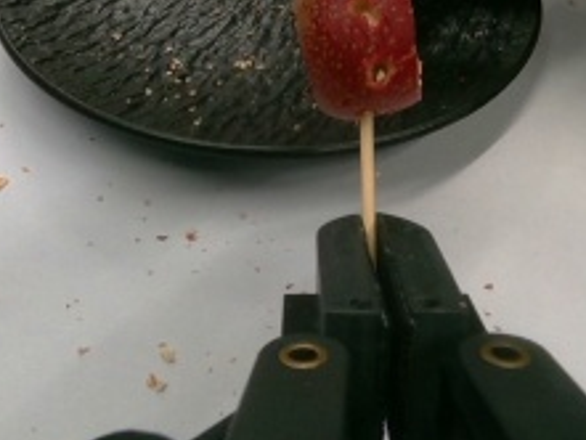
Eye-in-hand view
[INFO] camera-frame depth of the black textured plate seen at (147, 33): 21.3 centimeters
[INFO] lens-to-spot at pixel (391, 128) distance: 17.4 centimeters
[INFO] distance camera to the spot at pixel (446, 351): 7.5 centimeters
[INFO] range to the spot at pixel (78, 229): 17.5 centimeters
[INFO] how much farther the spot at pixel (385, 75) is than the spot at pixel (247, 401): 3.2 centimeters
